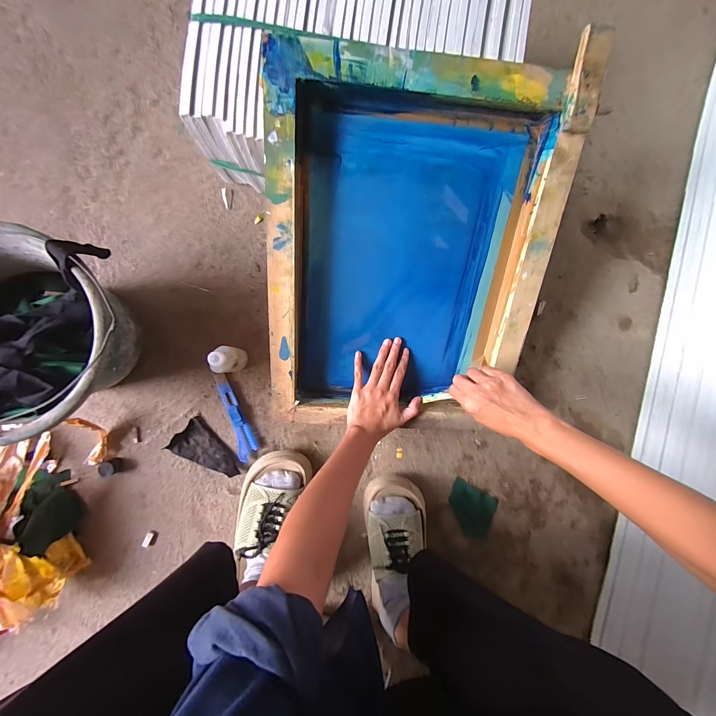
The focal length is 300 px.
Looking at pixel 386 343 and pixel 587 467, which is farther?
pixel 386 343

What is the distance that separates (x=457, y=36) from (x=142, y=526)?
85.4 centimetres

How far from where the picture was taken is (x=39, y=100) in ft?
1.566

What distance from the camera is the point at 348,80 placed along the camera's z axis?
1.069 feet

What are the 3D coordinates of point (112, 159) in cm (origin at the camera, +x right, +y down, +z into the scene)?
(-39.6, -32.0, 48.6)

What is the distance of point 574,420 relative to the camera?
55.3cm

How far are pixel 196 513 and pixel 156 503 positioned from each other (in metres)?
0.064

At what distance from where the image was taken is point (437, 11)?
1.294 ft

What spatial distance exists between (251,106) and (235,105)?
1.9 centimetres

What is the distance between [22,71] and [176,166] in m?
0.273

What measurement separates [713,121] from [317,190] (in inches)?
29.60

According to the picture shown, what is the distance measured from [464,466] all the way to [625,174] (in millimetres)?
593

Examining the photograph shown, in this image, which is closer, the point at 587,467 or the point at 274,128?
the point at 587,467

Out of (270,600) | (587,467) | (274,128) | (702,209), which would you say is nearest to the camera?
(270,600)

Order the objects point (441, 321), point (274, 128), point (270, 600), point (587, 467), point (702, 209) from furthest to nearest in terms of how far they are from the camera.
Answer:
point (702, 209) → point (441, 321) → point (274, 128) → point (587, 467) → point (270, 600)

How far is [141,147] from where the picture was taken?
490mm

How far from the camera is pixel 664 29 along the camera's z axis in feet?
1.773

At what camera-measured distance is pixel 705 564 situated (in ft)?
0.759

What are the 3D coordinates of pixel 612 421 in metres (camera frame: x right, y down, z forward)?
(0.480, 0.120, 0.568)

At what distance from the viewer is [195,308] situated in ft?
1.622

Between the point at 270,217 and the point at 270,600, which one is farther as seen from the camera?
the point at 270,217

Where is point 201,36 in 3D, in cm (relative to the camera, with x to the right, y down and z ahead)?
(-18.9, -39.0, 36.5)

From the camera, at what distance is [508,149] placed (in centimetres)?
38.8
